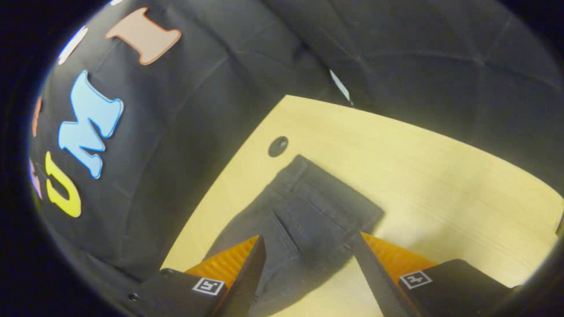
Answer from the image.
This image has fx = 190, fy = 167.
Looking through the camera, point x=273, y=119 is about forty-nine centimetres away.
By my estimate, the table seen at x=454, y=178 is fifteen centimetres from the camera.
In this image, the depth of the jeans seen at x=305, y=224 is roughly twenty-four centimetres.
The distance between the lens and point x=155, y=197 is sixty centimetres.
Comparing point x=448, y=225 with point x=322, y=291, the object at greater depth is point x=322, y=291.
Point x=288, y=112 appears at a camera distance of forty-seven centimetres.
